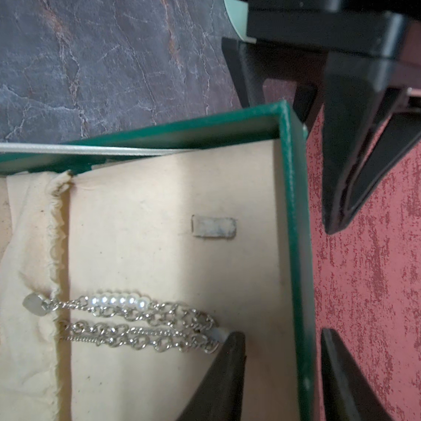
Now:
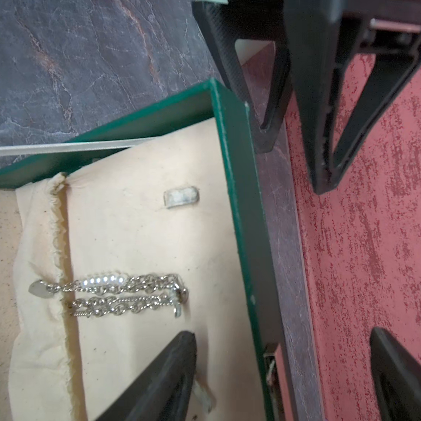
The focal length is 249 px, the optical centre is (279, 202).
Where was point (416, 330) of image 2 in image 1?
[413, 355]
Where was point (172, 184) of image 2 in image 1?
[203, 207]
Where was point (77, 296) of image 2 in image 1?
[74, 316]
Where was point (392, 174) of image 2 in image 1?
[410, 193]
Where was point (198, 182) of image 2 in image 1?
[237, 212]
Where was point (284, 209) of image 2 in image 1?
hidden
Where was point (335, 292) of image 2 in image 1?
[333, 303]
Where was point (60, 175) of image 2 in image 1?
[66, 174]
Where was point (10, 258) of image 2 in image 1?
out of view
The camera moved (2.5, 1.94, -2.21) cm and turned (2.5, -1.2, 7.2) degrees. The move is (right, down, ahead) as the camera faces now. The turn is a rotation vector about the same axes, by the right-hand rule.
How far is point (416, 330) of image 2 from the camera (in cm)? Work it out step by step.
In image 1: (413, 355)
Lens distortion: small, but non-square pixels can throw off triangulation
Depth ≈ 37.9 cm
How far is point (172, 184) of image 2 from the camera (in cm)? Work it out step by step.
In image 1: (203, 207)
Lens distortion: small
Without the rotation = (203, 207) rotated by (-2.5, 1.2, -7.2) degrees = (210, 227)
Disparity in y = 227 - 184 = 43 px
Pixels from centre = 227 - 202 = 25 px
Depth = (focal length * move down - pixels from centre * move ahead) / disparity = (249 * 1.94 - 25 * (-2.21)) / 43 = (483.06 - (-55.25)) / 43 = 538.31 / 43 = 12.5 cm
